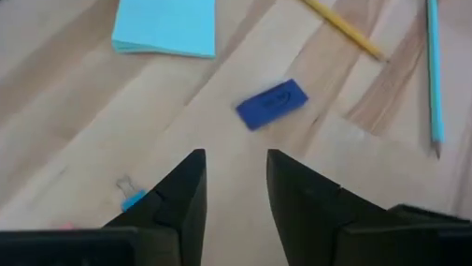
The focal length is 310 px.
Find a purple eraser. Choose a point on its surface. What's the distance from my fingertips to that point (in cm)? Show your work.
Where the fingertips would meet: at (244, 162), depth ~ 10.9 cm
Purple eraser: at (272, 105), depth ~ 22.7 cm
Forward = object depth - fingertip depth = 22.7 - 10.9 = 11.8 cm
Right of the fingertips ~ 3.2 cm
Down from the fingertips ~ -2.2 cm
Distance = sqrt(forward**2 + right**2 + down**2) = sqrt(11.8**2 + 3.2**2 + (-2.2)**2) = 12.4 cm
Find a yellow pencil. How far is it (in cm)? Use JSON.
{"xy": [314, 3], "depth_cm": 28.7}
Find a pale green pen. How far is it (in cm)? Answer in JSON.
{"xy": [431, 66], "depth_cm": 25.7}
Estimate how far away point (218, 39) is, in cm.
25.9
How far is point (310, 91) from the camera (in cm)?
23.9
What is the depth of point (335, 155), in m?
0.213
